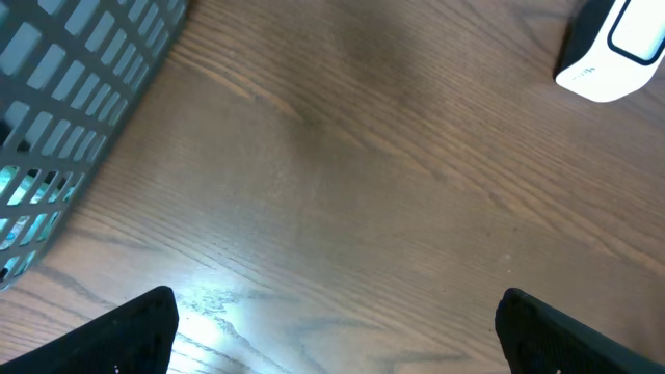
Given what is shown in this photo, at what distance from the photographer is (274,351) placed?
0.354 metres

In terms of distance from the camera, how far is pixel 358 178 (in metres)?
0.381

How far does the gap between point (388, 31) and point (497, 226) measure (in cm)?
26.9

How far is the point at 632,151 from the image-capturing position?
45.2 cm

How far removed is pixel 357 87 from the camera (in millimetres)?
387

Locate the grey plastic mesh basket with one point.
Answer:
[72,114]

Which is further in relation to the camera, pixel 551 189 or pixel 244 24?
pixel 551 189

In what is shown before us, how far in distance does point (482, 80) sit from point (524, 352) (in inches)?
15.78

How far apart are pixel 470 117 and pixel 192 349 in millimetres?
403

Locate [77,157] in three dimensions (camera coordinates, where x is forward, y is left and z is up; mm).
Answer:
(262, 202, 24)

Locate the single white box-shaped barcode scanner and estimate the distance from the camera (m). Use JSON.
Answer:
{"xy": [613, 47], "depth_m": 0.376}

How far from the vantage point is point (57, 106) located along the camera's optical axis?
0.205 m

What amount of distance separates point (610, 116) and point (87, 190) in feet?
2.077

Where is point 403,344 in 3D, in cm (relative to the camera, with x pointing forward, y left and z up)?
(38.0, -7.8, -17.8)

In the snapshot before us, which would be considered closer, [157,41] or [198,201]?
[157,41]

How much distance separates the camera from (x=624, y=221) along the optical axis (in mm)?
443

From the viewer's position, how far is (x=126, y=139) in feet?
1.110

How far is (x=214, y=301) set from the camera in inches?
13.60

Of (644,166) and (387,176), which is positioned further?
(644,166)
